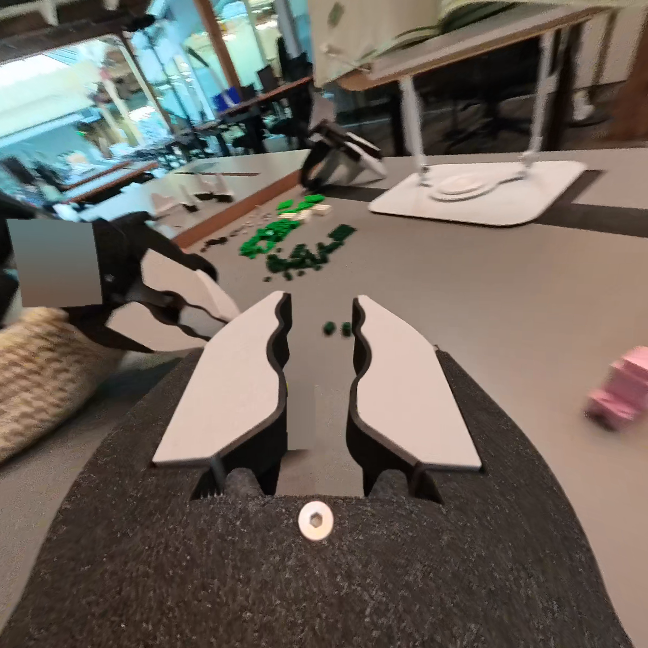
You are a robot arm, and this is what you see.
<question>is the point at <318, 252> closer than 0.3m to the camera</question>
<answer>no</answer>
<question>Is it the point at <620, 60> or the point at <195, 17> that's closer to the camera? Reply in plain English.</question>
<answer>The point at <620, 60>, I think.</answer>
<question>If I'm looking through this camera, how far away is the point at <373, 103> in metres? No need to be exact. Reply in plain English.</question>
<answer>Depth: 4.0m.</answer>
